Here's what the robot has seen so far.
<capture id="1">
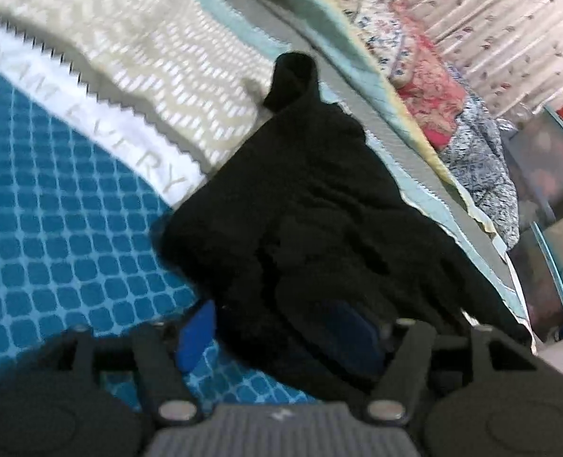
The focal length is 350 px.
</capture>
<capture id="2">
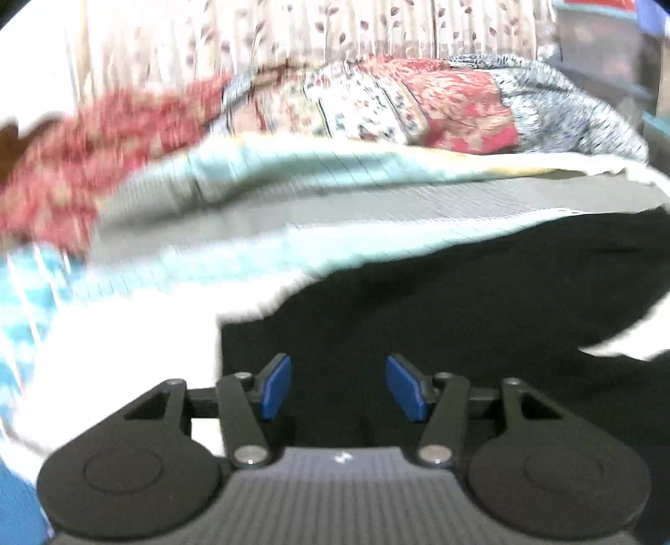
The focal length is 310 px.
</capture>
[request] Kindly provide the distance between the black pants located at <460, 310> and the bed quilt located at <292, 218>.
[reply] about 296 mm
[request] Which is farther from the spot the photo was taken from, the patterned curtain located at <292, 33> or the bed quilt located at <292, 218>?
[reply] the patterned curtain
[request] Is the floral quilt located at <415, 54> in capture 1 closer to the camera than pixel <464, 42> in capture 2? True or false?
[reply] true
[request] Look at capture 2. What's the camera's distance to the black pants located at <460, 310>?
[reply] about 297 mm
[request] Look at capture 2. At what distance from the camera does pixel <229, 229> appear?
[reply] about 501 mm
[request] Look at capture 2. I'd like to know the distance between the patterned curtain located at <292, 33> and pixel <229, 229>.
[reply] about 859 mm
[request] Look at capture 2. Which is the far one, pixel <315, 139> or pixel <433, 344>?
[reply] pixel <315, 139>
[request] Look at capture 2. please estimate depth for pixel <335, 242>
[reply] about 421 mm
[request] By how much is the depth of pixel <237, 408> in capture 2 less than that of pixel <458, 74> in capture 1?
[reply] 890 mm
